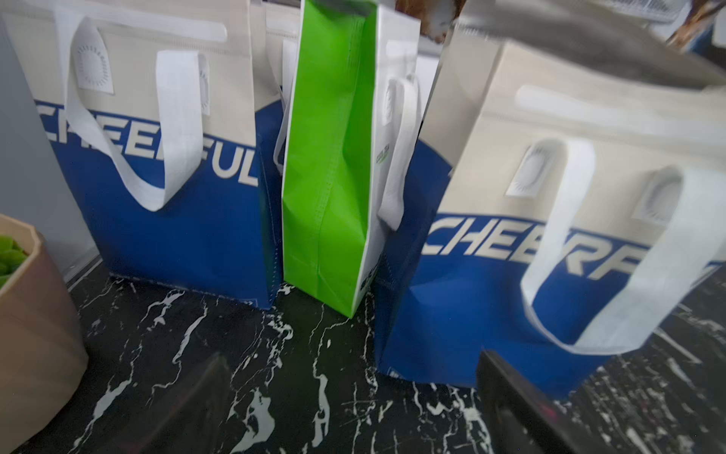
For the tool tip to get to the white handle at 391,204, move it 3.2 centimetres to the right, 0.1 centimetres up and 14.0 centimetres forward.
In the pointing direction, the distance still to close between the jaws and the bag at 354,104 is 14.6 centimetres.
Aligning the fingers with the bag at 354,104, as seen in the wrist camera, takes a vertical move of 7.5 centimetres up.
